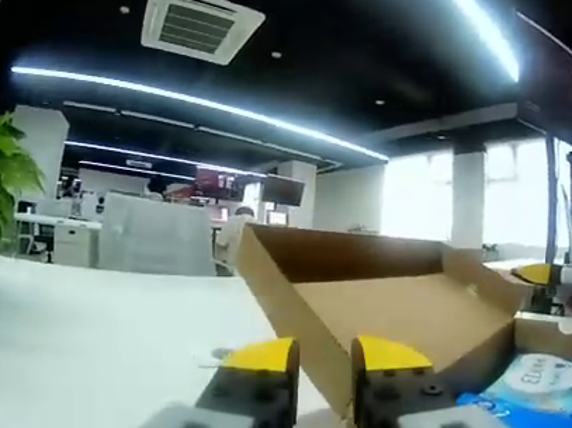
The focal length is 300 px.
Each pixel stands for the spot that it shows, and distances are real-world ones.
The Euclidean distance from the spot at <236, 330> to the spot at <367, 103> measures thirteen feet.
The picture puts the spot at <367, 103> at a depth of twelve feet.
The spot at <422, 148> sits sixteen feet from the camera.
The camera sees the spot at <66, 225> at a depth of eight feet.
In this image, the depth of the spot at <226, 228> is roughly nine feet.
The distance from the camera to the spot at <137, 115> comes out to fourteen feet.
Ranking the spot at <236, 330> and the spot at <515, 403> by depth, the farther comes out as the spot at <236, 330>.
